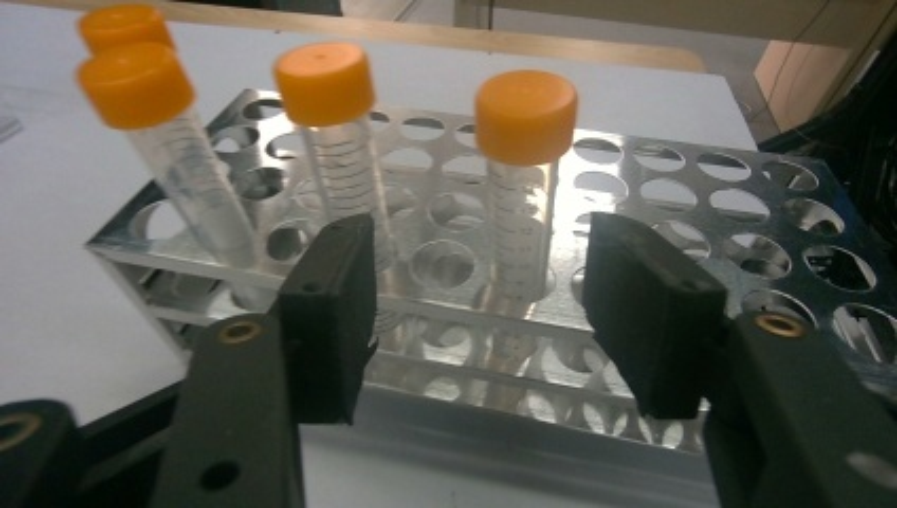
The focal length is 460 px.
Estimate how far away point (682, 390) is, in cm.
8.0
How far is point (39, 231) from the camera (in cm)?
24.7
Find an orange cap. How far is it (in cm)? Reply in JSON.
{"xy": [527, 98], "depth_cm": 9.0}
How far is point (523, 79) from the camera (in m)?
0.09
